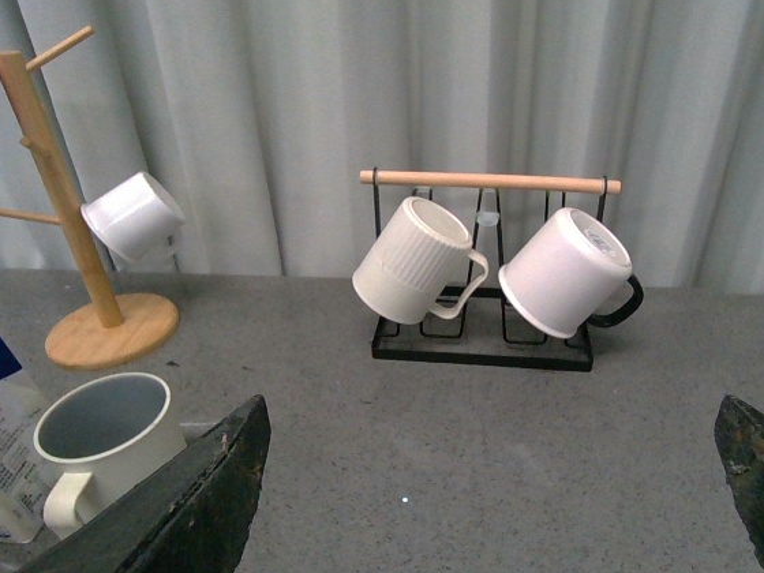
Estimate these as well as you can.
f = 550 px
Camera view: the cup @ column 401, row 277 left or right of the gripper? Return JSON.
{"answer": "left"}

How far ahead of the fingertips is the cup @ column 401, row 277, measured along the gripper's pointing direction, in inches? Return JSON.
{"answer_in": 13.8}

